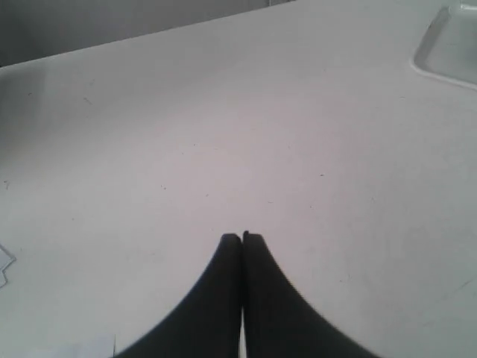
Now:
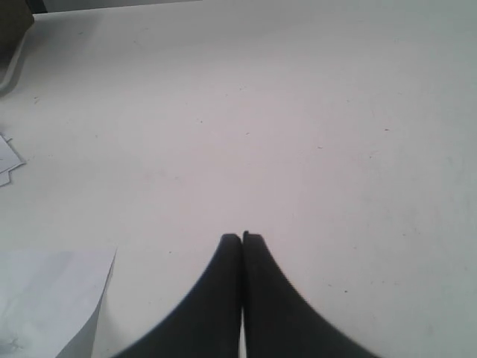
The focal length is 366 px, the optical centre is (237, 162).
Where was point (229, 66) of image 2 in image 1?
[181, 117]
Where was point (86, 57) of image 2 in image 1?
[42, 123]
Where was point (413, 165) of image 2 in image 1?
[345, 211]
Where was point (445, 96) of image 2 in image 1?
[368, 131]
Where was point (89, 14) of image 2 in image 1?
[33, 66]
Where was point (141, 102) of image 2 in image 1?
[106, 173]
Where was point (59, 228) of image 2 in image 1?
[62, 323]
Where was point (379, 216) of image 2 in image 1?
[321, 267]
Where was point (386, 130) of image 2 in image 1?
[322, 175]
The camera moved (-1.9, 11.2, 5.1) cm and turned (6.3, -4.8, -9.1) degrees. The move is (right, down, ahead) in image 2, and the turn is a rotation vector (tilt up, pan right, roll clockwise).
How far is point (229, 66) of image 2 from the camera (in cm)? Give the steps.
In image 1: (181, 117)
Lens distortion: small
Corrected for the turn = (181, 117) rotated by (-6.3, 4.8, 9.1) degrees = (217, 152)
Parallax in y = 152 - 66 = 86 px
Pixels from centre = 152 - 162 = -10 px
Depth = (focal length × move down - pixels from centre × move ahead) / parallax = (366 × 11.2 - (-10) × 5.1) / 86 = (4099.2 - (-51)) / 86 = 4150.2 / 86 = 48.3 cm
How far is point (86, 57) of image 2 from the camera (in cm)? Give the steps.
In image 1: (42, 123)
Lens distortion: small
Corrected for the turn = (42, 123) rotated by (-6.3, 4.8, 9.1) degrees = (86, 137)
Parallax in y = 137 - 57 = 80 px
Pixels from centre = 137 - 162 = -25 px
Depth = (focal length × move down - pixels from centre × move ahead) / parallax = (366 × 11.2 - (-25) × 5.1) / 80 = (4099.2 - (-127.5)) / 80 = 4226.7 / 80 = 52.8 cm
